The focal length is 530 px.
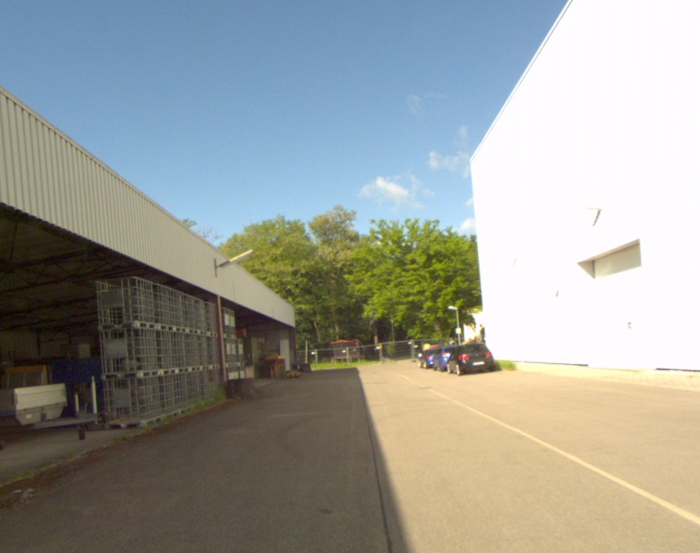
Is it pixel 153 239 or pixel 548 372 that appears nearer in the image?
pixel 153 239

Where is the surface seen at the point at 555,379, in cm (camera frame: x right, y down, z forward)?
(708, 370, 1930)

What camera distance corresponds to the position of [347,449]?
874 centimetres

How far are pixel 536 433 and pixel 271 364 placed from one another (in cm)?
2835

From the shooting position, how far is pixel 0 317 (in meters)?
23.4

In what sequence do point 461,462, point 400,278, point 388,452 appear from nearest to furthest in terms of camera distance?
point 461,462
point 388,452
point 400,278

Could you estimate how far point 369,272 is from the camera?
58.1 metres

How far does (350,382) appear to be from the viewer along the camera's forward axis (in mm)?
25485

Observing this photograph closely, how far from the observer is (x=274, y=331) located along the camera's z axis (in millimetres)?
45951

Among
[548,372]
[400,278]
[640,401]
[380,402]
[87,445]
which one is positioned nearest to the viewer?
[87,445]

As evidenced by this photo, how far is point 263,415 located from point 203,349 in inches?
162

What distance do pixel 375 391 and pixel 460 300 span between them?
35.1 m

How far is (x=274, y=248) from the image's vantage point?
5729cm

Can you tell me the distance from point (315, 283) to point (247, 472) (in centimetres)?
6289

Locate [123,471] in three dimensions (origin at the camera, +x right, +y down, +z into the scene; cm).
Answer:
(-354, 299, 761)

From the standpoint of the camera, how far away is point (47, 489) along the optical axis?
654 centimetres

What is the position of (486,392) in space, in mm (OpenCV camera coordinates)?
(4286, 3770, 17336)

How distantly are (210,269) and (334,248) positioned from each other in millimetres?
46316

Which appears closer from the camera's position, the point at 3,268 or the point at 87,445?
the point at 87,445

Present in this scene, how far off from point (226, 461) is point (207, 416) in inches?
264

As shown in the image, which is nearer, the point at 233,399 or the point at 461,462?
the point at 461,462

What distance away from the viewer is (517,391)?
17016 millimetres

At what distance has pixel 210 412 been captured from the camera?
51.0 ft
